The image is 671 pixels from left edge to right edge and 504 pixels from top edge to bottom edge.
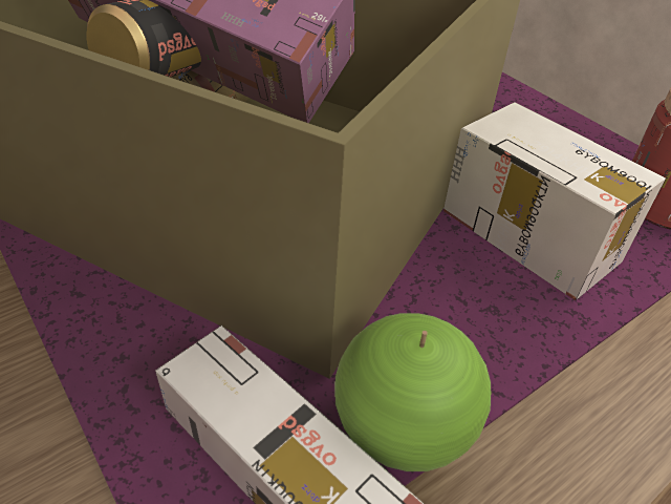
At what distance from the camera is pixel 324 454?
28.9 cm

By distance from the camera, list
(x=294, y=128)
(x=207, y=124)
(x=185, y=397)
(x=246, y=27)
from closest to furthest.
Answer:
(x=294, y=128)
(x=207, y=124)
(x=185, y=397)
(x=246, y=27)

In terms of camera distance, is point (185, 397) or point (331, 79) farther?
point (331, 79)

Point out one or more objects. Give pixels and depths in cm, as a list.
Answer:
- box (548, 196): 40.4 cm

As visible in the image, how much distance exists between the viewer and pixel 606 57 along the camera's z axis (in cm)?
84.3

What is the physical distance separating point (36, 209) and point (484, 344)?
0.327 m

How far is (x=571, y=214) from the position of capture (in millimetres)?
396

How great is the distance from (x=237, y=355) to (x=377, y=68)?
0.339m

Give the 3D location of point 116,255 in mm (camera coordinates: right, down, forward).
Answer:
(-149, 3, 407)

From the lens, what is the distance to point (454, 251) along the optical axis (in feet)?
1.504

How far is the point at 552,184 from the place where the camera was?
1.306ft

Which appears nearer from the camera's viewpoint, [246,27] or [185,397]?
[185,397]

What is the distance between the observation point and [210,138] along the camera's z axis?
29.0 centimetres

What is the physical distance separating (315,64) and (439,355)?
0.205 m

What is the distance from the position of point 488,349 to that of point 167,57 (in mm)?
282

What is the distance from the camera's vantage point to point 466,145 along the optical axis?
0.442m

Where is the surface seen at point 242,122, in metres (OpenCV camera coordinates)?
(-0.043, -0.059, 0.273)

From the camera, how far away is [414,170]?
0.370 m
